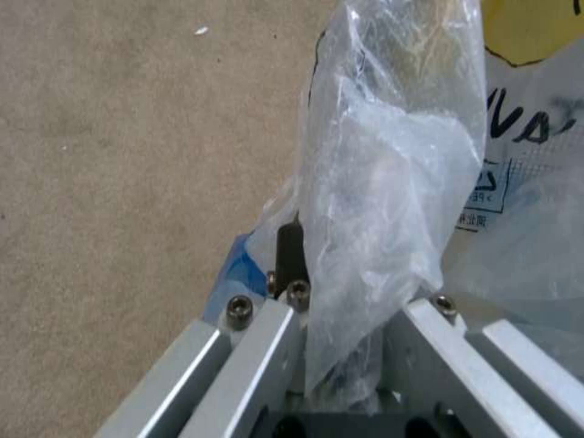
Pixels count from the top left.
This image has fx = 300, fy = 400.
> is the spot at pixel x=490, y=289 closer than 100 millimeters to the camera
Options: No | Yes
No
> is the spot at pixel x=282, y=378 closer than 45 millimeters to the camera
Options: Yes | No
No
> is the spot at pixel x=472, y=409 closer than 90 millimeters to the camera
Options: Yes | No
Yes
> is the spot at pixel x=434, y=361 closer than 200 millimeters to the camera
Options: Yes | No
Yes
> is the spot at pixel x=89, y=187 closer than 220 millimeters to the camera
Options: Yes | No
No
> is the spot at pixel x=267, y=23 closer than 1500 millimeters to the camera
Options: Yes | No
Yes
